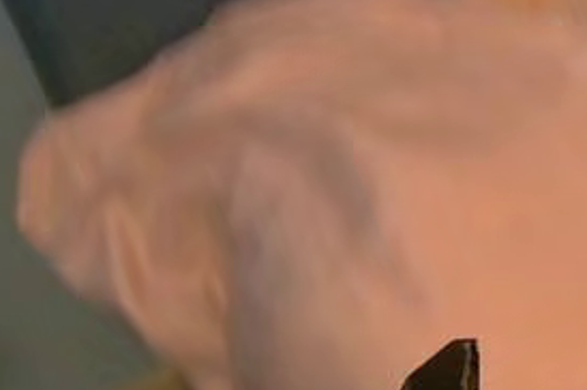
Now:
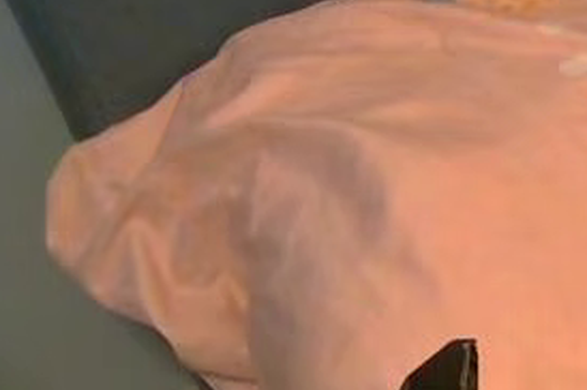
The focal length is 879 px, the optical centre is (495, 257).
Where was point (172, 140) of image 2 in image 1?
[155, 118]
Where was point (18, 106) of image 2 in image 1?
out of view
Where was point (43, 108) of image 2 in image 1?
[23, 74]
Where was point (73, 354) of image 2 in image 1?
[46, 326]
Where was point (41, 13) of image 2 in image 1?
out of view
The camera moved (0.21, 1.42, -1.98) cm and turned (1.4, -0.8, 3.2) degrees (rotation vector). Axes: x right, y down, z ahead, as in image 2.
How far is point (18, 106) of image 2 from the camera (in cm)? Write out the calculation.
Match in image 1: out of view, so can't triangulate
Estimated depth: about 59.9 cm
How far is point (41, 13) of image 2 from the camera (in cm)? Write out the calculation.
Match in image 1: out of view, so can't triangulate
Estimated depth: about 48.3 cm
